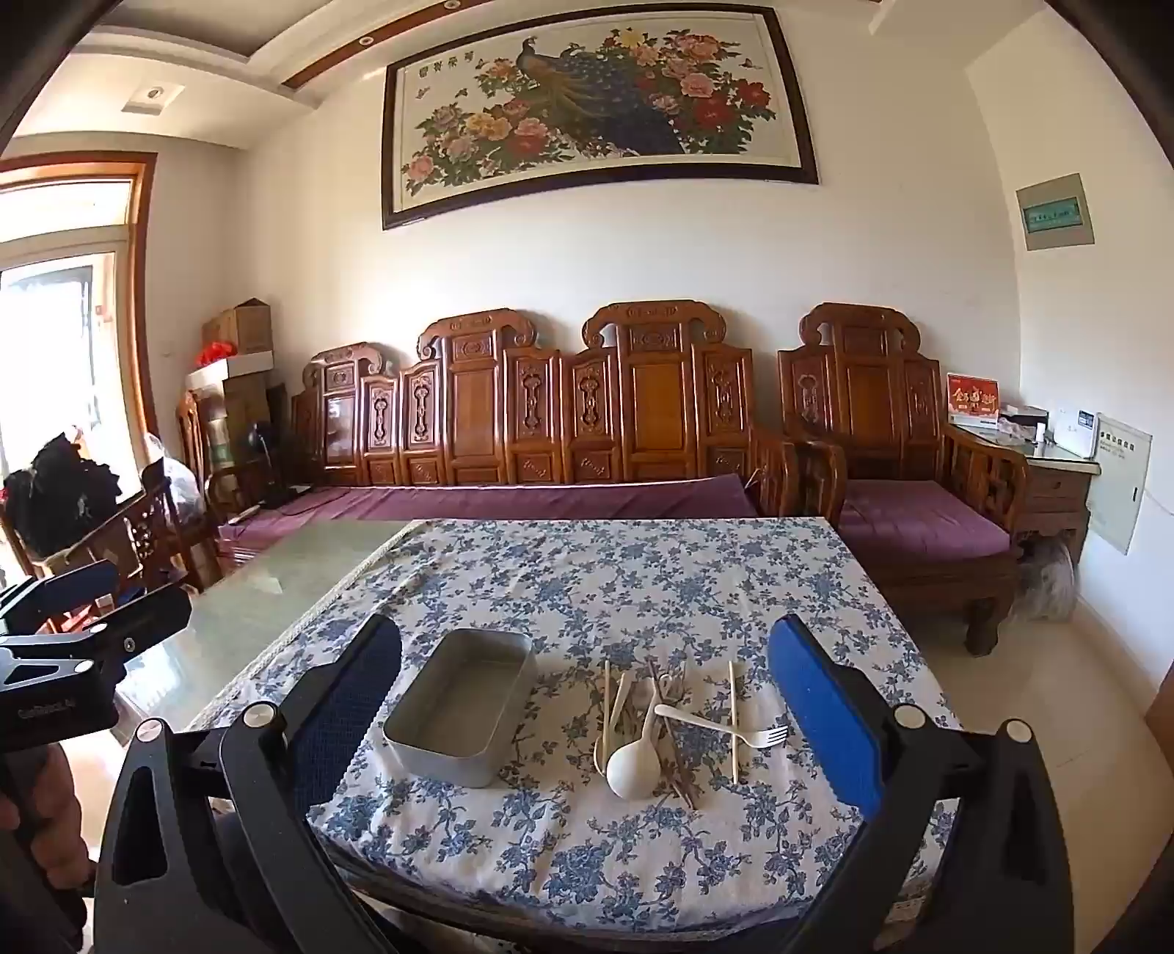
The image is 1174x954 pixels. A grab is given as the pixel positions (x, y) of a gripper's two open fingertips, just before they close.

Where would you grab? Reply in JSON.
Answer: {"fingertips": [[384, 773], [425, 746]]}

